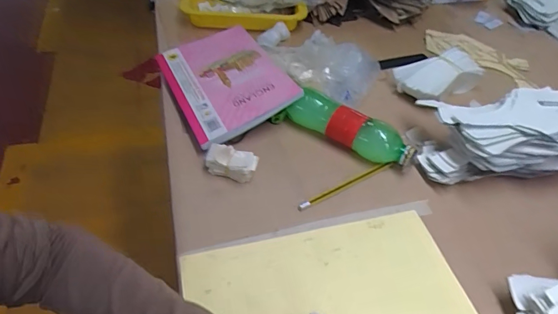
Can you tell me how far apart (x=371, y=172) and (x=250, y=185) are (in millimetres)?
174

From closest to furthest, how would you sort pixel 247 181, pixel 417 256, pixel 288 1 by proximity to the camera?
1. pixel 417 256
2. pixel 247 181
3. pixel 288 1

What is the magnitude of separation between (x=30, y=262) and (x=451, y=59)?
25.87 inches

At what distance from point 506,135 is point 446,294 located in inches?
8.59

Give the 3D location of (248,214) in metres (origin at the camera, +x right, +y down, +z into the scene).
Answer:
(-0.040, 0.074, 0.514)

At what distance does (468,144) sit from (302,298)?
0.291m

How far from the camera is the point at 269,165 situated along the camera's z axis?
560 millimetres

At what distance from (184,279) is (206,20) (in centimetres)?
50.9

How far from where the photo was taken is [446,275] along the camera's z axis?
472 mm

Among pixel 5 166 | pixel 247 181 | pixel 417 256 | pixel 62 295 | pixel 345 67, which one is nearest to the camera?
pixel 62 295

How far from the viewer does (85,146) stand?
147.8 centimetres

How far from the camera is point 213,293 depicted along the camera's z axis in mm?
448

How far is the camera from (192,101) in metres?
0.620

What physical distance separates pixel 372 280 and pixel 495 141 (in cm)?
23.8

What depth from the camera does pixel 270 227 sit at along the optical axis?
0.504 metres

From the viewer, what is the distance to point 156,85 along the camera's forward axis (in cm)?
162.8

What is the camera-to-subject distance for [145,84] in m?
1.658

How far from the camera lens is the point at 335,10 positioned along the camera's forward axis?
81.1 cm

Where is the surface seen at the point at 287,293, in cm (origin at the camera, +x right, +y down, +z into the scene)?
(1.0, 15.7, 45.5)

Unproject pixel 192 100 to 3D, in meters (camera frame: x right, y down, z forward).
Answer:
(-0.136, -0.089, 0.620)

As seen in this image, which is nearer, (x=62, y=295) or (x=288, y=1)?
(x=62, y=295)

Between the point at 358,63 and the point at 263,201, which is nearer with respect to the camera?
the point at 263,201
